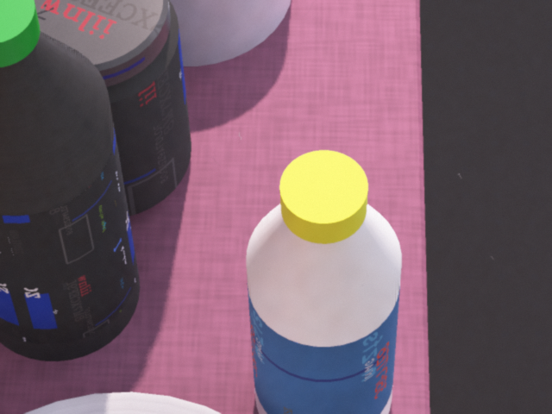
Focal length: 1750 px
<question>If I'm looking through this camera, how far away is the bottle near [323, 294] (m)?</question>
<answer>approx. 0.613 meters</answer>
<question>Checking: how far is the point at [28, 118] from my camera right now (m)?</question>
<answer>approx. 0.615 meters</answer>
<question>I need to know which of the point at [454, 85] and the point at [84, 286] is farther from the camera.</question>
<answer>the point at [454, 85]</answer>
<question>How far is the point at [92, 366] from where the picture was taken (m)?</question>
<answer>approx. 0.733 meters</answer>
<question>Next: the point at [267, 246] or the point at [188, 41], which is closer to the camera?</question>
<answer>the point at [267, 246]</answer>
